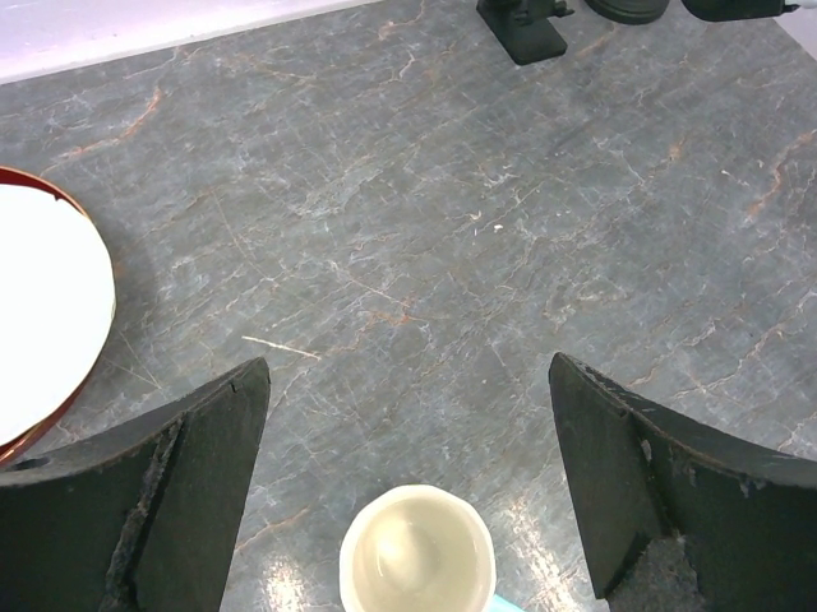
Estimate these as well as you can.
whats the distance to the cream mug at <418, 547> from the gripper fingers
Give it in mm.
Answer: 254
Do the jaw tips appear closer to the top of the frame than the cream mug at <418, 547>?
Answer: yes
